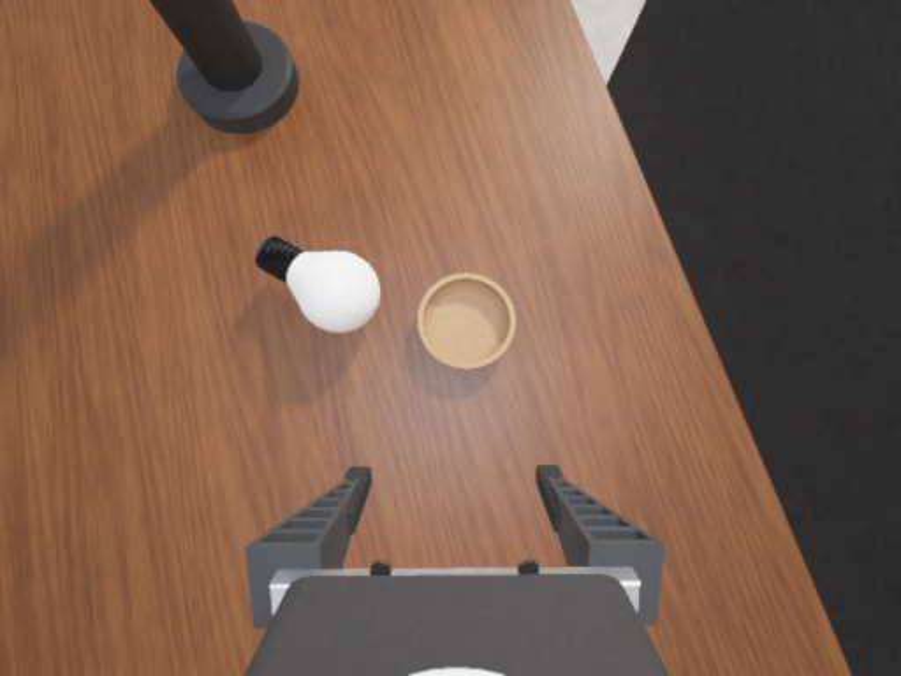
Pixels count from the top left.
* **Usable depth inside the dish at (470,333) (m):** 0.013
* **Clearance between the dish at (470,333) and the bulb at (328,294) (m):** 0.028
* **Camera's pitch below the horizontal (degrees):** 78
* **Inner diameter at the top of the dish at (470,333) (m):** 0.060
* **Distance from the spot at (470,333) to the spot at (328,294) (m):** 0.103
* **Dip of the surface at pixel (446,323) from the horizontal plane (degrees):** 0
